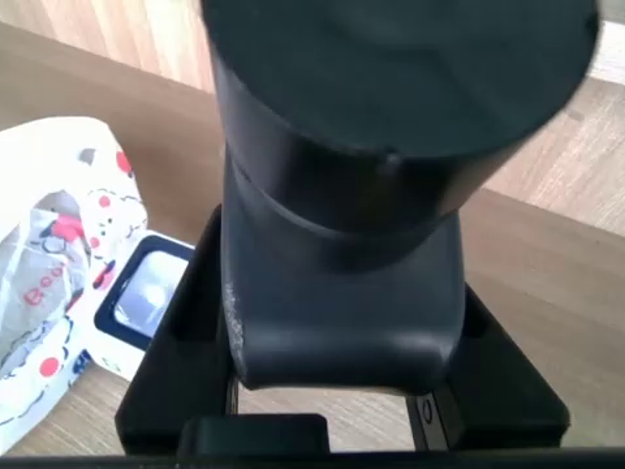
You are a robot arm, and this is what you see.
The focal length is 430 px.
Prompt: Looking at this photo, what's the depth of the white barcode scanner at (137, 298) in cm?
Response: 33.5

Prompt: Estimate the camera's range to point (38, 198). Measure in cm.
Response: 42.7

Prompt: Estimate the camera's range to point (59, 81). Measure in cm.
Response: 60.0

Prompt: How far into the scene is point (498, 280), counting from the camera in cm?
Response: 43.8

Prompt: how far away is point (490, 199) from the camera in this shot
Measure in cm.
Response: 49.0

